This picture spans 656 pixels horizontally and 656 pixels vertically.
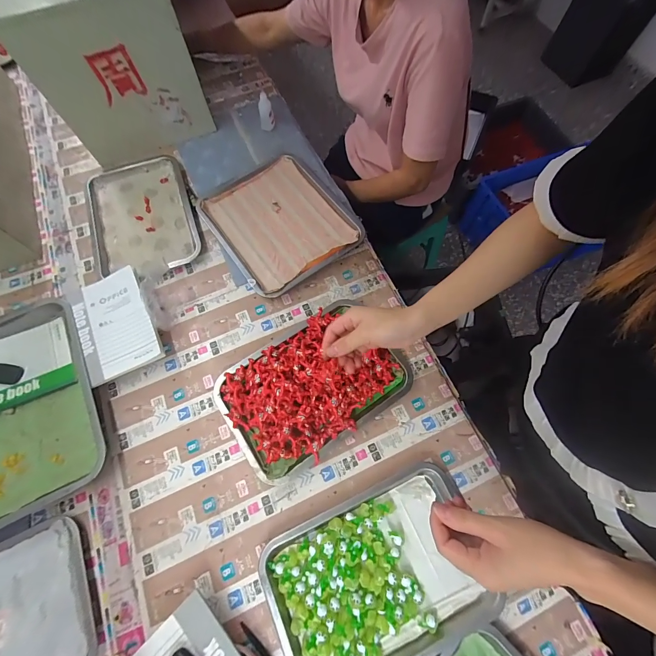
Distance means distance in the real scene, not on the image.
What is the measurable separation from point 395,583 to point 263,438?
28.4 centimetres

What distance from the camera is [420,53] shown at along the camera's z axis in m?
0.538

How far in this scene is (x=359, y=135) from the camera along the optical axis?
920 millimetres

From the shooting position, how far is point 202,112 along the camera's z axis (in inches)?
30.97

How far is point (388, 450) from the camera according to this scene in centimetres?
53.9

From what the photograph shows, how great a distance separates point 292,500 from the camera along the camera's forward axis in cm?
51.3

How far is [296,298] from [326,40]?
27.82 inches

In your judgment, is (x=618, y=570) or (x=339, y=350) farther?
(x=339, y=350)

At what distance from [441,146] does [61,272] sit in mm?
838

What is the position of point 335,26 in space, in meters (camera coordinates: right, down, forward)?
(0.018, -0.726, 0.768)

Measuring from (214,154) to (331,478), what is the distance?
796 mm

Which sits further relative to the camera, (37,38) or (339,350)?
(37,38)

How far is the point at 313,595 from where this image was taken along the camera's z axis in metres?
0.454

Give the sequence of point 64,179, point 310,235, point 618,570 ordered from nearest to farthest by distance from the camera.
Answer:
point 618,570 < point 310,235 < point 64,179

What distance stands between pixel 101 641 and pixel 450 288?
684 mm

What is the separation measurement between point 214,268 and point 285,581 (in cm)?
56.5

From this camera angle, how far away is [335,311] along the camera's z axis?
24.01 inches

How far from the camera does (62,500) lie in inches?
20.25

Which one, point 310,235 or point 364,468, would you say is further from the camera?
point 310,235

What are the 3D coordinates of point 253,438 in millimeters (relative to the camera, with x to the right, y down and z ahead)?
(-122, 182, 525)

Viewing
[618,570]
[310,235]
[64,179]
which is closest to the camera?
[618,570]

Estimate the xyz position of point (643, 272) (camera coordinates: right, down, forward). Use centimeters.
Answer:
(15.8, -2.8, 16.0)

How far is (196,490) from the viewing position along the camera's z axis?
520mm
